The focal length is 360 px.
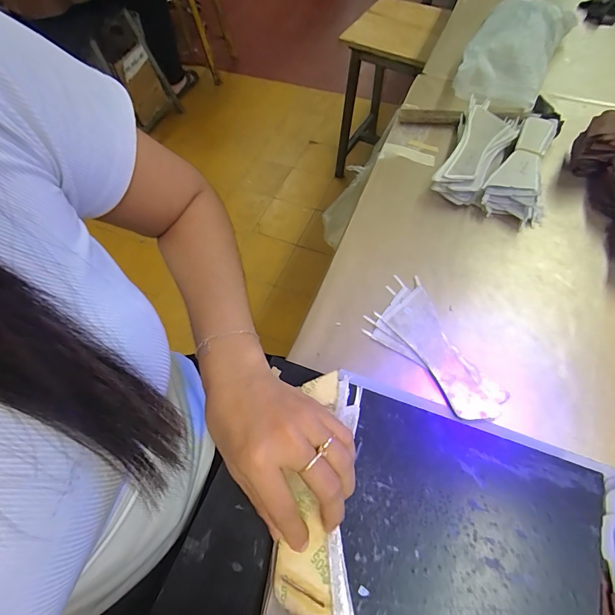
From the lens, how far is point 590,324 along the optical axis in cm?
38.8

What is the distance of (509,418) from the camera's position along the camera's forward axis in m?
0.347

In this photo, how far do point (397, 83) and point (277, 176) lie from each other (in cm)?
60.3

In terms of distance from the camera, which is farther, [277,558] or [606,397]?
[606,397]

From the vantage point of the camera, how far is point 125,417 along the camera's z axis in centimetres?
19.3

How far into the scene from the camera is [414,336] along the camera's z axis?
0.399 m

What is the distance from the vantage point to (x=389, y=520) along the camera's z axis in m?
0.281

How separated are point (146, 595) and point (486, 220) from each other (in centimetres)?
55.6

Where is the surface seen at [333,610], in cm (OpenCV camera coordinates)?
(1.7, 19.5, 22.8)

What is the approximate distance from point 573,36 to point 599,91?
0.164 metres

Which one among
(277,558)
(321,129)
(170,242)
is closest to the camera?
(277,558)

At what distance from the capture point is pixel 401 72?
1.097 meters

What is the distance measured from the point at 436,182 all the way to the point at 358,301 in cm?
20.8

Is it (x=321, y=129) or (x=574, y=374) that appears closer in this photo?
(x=574, y=374)

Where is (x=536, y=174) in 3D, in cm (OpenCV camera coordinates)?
(30.4, -17.7, 46.0)

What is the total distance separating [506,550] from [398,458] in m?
0.100

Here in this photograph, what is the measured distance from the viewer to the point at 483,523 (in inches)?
10.77

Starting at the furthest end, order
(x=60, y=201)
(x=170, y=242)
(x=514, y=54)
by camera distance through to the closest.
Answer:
(x=514, y=54) → (x=170, y=242) → (x=60, y=201)

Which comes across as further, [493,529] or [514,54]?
[514,54]

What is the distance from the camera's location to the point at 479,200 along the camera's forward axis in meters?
0.483

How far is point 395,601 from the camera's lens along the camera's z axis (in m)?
0.256

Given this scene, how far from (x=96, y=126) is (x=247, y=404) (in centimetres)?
20.2

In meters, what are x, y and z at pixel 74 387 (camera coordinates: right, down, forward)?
(-0.109, 0.038, 0.175)
